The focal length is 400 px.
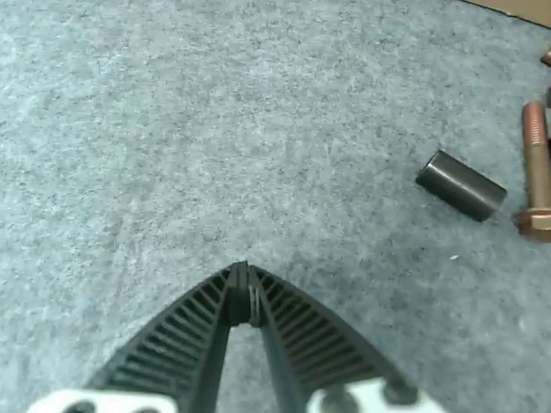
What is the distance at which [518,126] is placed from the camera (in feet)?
0.67

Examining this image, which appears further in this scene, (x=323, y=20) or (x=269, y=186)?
(x=323, y=20)

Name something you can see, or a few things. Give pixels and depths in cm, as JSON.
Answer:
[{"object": "bolt", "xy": [537, 172], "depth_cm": 18.2}, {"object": "sleeve", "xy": [461, 184], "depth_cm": 17.3}]

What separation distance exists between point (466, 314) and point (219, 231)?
0.364 feet

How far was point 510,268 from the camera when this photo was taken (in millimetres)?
174

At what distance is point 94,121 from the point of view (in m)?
0.20

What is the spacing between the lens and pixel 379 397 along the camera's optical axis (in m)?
0.07

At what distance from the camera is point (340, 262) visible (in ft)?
0.57

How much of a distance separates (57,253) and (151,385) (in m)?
0.12

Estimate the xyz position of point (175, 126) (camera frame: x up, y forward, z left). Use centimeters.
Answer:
(4.1, 20.1, 5.1)

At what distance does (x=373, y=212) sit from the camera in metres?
0.18

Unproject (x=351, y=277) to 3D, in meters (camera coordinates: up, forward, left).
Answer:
(-0.031, 0.172, -0.033)

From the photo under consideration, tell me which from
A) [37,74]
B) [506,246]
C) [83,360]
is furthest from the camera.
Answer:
[37,74]

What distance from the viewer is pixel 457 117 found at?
205 mm

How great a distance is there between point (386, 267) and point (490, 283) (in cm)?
4.4

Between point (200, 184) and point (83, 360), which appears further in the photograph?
point (200, 184)

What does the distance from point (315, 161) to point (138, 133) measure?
0.296 ft

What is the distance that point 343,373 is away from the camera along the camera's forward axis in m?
0.08
